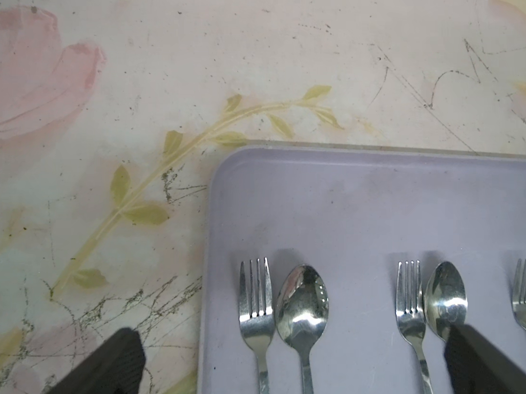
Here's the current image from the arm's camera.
* **side shift to align with the spoon seen at (301,310) (mm):** right 4
* **remaining stroke from the fingertips to the matching fork seen at (257,308) (mm):** 92
* **the matching fork seen at (257,308) sideways correction (mm):** left 26
* **distance camera to the spoon seen at (301,310) (mm):** 211
